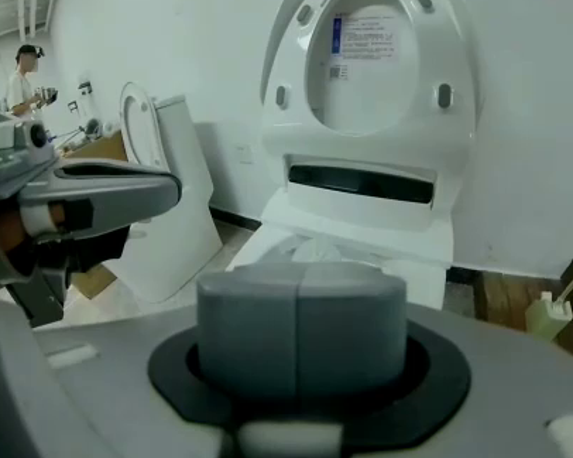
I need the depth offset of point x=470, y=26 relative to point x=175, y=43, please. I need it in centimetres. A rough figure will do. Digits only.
-45
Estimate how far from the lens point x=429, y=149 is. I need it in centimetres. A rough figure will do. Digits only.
27
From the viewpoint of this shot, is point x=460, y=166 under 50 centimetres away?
Yep.
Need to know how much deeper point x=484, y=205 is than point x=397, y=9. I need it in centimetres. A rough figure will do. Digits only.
23
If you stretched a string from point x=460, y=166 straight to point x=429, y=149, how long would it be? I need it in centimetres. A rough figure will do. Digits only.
6
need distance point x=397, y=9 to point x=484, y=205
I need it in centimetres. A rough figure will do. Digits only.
56
